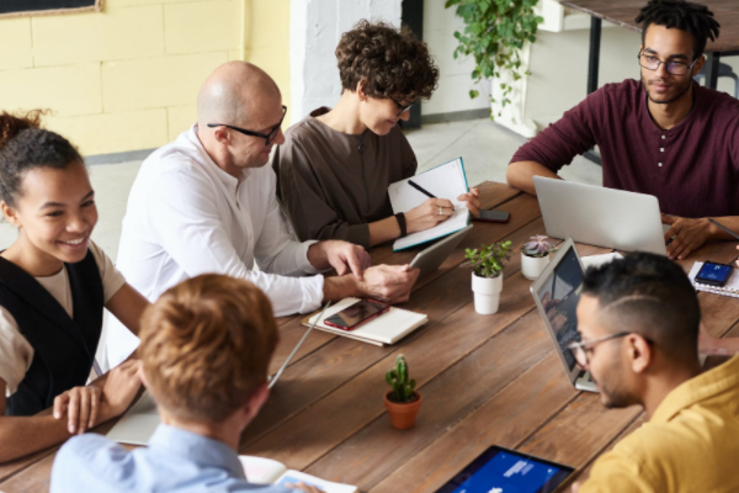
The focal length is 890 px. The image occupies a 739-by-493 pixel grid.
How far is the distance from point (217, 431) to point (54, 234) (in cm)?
81

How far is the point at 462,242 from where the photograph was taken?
8.65 ft

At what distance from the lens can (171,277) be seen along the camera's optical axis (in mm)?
2367

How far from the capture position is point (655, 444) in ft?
4.35

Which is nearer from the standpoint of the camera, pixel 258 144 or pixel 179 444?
pixel 179 444

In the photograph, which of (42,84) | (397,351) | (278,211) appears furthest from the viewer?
(42,84)

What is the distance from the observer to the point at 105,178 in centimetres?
506

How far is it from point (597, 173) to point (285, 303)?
143 inches

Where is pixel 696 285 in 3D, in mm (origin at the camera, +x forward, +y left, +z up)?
(2320, -852, -101)

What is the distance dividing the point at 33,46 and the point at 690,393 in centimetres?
429

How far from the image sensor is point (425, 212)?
2637 millimetres

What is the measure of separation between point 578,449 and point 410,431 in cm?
31

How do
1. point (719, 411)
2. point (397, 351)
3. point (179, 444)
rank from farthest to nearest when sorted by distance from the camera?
1. point (397, 351)
2. point (719, 411)
3. point (179, 444)

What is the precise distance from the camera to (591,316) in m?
1.47

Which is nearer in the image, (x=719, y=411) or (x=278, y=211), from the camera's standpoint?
(x=719, y=411)

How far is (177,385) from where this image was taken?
1144mm

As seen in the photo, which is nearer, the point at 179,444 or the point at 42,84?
the point at 179,444

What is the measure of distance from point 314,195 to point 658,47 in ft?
3.79

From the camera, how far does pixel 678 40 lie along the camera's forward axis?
8.91 ft

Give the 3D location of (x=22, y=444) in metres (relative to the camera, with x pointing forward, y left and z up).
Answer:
(1.62, 0.63, -0.36)

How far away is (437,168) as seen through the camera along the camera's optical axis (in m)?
2.77

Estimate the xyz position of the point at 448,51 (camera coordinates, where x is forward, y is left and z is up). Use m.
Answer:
(5.78, -0.52, 1.27)

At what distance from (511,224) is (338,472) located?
1342 millimetres
